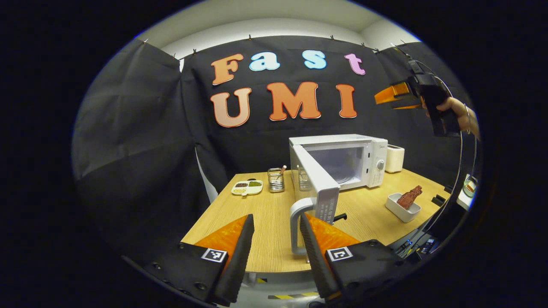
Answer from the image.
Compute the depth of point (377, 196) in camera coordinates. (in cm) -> About 43.5 cm from the camera.
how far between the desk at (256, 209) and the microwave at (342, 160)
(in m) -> Approximately 0.507 m.
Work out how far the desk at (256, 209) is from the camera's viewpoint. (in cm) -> It's 48.3 cm away.
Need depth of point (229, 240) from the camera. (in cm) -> Estimated at 8.8 cm.
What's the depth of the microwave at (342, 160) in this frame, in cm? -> About 66.1 cm from the camera.
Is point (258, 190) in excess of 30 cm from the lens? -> yes
